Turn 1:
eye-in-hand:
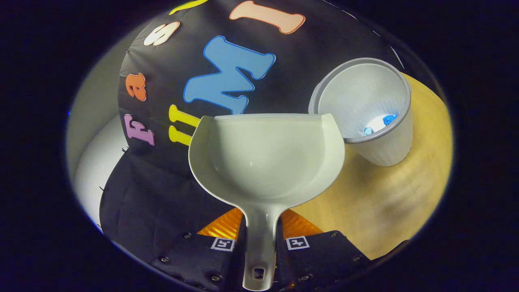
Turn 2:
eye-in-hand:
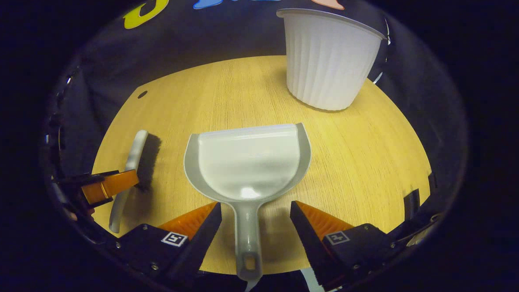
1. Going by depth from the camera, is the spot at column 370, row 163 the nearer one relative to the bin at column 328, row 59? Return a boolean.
False
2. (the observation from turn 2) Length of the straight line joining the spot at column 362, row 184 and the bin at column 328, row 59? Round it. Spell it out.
Twenty-five centimetres
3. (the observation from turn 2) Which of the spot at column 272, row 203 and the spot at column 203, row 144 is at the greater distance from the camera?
The spot at column 203, row 144
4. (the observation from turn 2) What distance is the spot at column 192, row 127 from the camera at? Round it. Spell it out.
Twenty-eight centimetres
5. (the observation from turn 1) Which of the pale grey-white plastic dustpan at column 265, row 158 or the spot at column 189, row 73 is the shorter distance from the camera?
The pale grey-white plastic dustpan at column 265, row 158
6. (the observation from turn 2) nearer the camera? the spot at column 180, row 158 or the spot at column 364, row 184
The spot at column 364, row 184
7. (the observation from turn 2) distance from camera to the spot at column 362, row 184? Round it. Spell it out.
Twenty centimetres
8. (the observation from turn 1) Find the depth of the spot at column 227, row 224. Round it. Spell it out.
Nine centimetres
